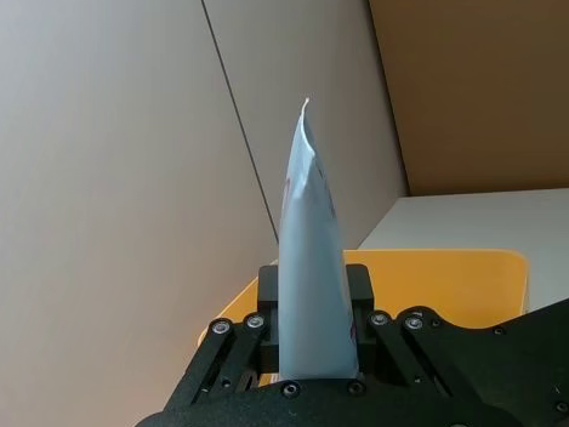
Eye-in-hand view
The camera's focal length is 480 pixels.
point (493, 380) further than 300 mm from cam Nope
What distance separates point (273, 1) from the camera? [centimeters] 66.1
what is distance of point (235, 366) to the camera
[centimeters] 15.1
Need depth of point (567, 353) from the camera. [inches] 6.9
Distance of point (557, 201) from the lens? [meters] 0.799
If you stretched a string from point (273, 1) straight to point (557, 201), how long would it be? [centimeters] 57.4
